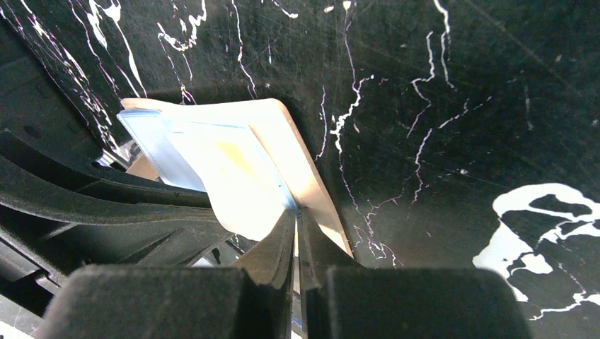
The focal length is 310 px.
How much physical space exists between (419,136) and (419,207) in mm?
29

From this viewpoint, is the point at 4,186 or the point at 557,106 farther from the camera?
the point at 4,186

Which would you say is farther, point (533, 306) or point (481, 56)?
point (533, 306)

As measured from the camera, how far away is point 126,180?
0.166 metres

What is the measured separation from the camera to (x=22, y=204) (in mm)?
113

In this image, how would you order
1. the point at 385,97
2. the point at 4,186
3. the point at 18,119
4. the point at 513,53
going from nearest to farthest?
the point at 513,53 → the point at 385,97 → the point at 4,186 → the point at 18,119

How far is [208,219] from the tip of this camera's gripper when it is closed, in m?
0.054

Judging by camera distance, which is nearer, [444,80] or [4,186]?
[444,80]

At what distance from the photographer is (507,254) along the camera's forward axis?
0.092 m

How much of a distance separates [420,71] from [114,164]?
16.98 inches

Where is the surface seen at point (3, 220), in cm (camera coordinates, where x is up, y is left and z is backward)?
(-1.8, 11.2, -11.5)

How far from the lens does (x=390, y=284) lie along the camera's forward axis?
0.032m

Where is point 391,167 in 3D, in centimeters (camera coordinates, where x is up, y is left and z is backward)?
(0.2, -2.9, -9.9)

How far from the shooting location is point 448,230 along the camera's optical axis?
101 millimetres

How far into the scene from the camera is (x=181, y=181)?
0.197 m

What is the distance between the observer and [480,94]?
6.8 centimetres

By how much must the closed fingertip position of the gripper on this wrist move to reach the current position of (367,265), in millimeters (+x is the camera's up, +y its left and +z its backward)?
(-27, -35, -3)

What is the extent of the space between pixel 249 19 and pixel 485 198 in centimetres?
8.7

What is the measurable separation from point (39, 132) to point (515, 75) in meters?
0.195

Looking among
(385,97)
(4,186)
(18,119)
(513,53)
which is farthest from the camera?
(18,119)

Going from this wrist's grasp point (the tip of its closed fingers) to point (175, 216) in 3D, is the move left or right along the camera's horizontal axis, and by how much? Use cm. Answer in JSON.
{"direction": "left", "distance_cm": 6.3}

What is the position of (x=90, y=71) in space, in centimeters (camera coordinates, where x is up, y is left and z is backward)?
(7.4, 15.4, -22.3)

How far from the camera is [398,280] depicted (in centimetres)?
3.2

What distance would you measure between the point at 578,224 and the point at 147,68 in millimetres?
186

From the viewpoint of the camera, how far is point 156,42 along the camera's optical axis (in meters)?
0.139

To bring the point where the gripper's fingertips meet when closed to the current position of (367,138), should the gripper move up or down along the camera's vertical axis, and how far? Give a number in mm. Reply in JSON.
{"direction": "up", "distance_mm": 30}

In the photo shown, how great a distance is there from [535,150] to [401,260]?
7.6cm
